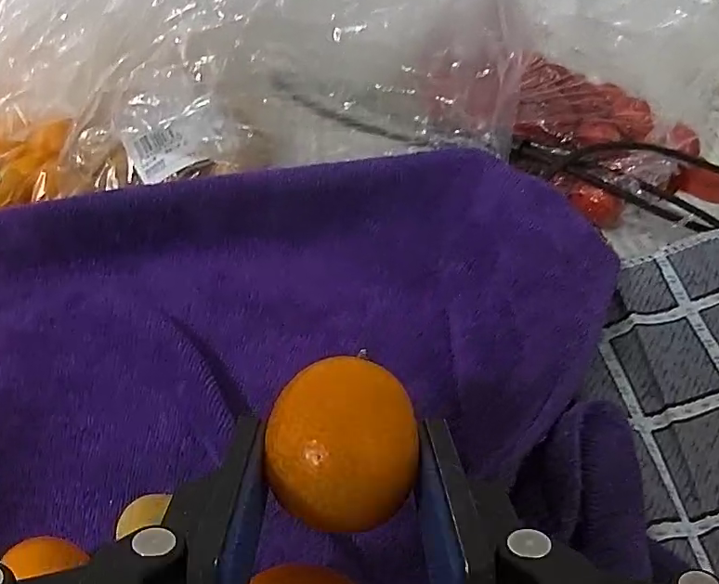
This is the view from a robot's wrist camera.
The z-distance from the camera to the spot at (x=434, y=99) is 23.1 centimeters.
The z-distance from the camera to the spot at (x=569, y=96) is 26.0 centimeters.
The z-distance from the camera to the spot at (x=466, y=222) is 20.7 centimeters.
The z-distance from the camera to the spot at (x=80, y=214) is 22.5 centimeters.
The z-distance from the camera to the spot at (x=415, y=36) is 20.8 centimeters.
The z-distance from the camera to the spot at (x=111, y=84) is 26.3 centimeters.
